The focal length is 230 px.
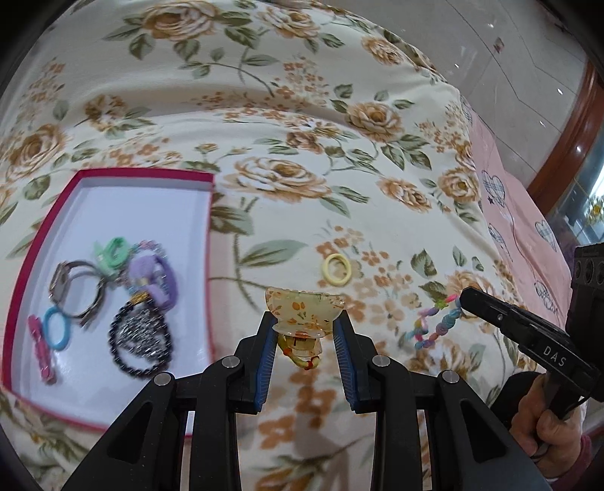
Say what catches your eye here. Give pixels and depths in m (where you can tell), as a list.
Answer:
- clip (304,308): 0.116 m
- tray (210,211): 0.245 m
- bracelet (434,325)
- blanket (287,124): 0.453 m

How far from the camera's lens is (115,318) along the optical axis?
0.466ft

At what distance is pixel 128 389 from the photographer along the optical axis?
0.384 feet

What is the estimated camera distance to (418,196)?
46.4 cm

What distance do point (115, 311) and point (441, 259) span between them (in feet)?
1.446

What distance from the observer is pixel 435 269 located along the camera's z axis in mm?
321

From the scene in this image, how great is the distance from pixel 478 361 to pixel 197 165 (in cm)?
48.5

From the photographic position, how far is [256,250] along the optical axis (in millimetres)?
245

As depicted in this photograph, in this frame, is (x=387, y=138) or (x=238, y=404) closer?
(x=238, y=404)

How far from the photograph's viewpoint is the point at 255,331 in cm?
18.7

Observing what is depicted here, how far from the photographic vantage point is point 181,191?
0.862ft

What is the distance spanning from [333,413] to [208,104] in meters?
0.556

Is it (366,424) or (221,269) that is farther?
(221,269)

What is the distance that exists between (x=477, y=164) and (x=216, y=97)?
1058 millimetres

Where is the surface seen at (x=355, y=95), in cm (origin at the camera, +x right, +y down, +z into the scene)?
(13.4, -44.2, 50.8)

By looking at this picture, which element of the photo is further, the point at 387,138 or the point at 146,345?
the point at 387,138

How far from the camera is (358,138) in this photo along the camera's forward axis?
542 millimetres

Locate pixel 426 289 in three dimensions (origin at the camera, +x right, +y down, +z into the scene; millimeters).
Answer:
(164, 41, 286)
